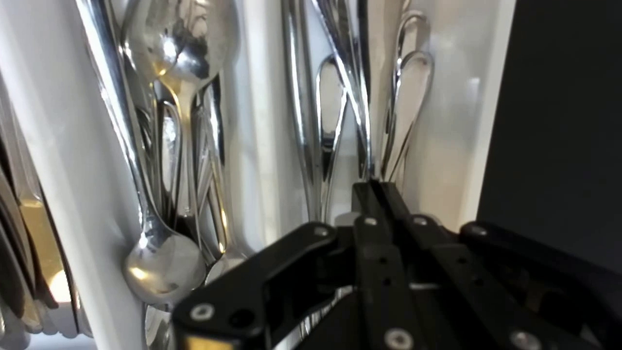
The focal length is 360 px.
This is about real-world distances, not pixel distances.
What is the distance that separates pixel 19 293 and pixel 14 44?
6.04 inches

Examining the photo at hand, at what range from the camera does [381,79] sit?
0.181 meters

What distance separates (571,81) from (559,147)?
3.8 cm

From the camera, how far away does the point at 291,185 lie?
19.0 centimetres

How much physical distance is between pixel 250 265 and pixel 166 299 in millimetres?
134

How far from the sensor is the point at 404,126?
0.191 m

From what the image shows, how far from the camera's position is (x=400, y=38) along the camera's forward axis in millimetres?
176

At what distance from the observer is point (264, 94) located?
0.154 meters

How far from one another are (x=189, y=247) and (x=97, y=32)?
0.117 metres

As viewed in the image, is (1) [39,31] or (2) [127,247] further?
(2) [127,247]

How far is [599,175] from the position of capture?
0.721 feet

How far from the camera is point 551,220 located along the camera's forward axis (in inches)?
9.05

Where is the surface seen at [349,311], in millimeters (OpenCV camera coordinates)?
(9, 33, 87)

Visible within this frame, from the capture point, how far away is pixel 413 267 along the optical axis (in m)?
0.128

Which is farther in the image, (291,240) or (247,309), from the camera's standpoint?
(291,240)

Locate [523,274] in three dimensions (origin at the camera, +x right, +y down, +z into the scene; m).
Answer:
(0.063, 0.030, 0.108)

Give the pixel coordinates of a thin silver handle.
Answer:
(362, 122)
